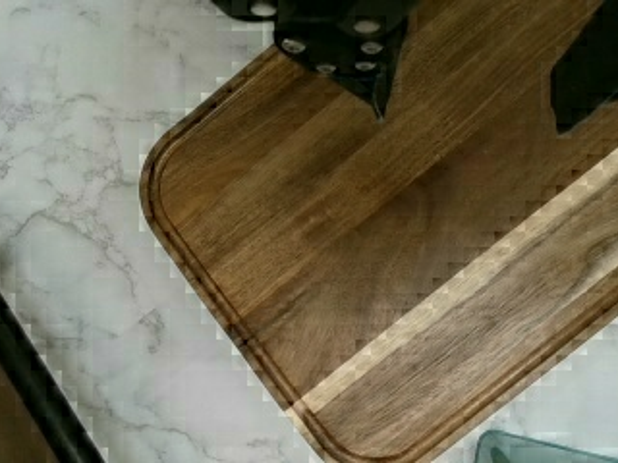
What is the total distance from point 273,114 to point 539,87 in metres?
0.200

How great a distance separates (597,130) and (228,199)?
0.276 meters

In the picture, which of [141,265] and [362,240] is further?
[141,265]

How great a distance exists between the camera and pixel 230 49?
47.2 centimetres

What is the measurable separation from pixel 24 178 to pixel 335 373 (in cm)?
29.2

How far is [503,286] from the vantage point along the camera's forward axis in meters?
0.417

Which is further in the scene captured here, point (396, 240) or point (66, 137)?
point (66, 137)

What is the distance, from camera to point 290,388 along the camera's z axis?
43.4cm

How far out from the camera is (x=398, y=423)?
1.375 ft

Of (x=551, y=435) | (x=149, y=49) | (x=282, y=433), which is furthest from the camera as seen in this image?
(x=149, y=49)

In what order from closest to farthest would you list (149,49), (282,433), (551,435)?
(551,435) → (282,433) → (149,49)

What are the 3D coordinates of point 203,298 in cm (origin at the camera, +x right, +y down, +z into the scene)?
(-7.8, 5.0, 45.5)

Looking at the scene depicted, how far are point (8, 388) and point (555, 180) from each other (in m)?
0.419

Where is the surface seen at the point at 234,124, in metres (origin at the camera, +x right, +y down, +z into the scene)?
(-0.057, -0.082, 0.463)

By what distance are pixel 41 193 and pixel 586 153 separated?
419mm

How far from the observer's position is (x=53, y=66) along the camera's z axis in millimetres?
500

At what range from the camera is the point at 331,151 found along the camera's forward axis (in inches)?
17.65

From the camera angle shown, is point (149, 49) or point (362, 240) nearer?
point (362, 240)

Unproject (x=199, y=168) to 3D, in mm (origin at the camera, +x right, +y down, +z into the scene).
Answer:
(-83, -48, 464)

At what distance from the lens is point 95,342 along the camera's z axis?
0.479 meters

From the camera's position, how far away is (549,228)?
16.36 inches

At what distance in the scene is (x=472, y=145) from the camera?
1.414 feet

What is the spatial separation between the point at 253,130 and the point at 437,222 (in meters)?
0.156
